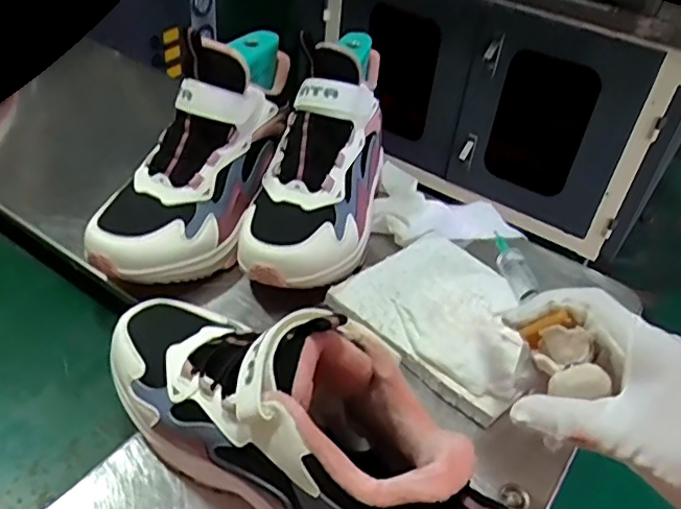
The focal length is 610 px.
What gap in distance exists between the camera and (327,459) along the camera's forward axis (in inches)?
10.40

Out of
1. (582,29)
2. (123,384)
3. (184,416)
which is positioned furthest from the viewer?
(582,29)

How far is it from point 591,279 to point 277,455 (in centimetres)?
37.5

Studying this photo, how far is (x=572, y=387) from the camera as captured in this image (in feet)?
0.992

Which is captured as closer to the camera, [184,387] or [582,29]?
[184,387]

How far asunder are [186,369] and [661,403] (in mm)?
243

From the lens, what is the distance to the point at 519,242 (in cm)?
58.4

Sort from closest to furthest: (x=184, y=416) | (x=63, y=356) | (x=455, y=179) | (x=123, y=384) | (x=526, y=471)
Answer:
(x=184, y=416) < (x=123, y=384) < (x=526, y=471) < (x=63, y=356) < (x=455, y=179)

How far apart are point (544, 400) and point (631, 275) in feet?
5.731

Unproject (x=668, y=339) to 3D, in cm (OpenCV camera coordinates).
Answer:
(16.4, 4.2, 30.4)

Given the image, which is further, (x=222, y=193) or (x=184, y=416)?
(x=222, y=193)

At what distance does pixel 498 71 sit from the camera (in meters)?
1.560

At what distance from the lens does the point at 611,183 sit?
1.446 meters

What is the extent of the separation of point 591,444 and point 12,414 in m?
0.386

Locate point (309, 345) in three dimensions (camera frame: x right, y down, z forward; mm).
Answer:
(-14, 41, 275)

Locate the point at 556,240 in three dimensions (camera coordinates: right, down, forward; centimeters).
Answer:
(63.0, -4.1, 177.7)

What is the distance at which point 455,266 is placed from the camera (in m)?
0.522

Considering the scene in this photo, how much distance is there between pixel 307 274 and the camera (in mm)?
472

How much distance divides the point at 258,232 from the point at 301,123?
0.339ft

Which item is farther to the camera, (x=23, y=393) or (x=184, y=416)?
(x=23, y=393)

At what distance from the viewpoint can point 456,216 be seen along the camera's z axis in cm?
57.5

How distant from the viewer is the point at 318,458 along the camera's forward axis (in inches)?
10.41

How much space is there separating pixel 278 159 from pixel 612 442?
33.4 cm
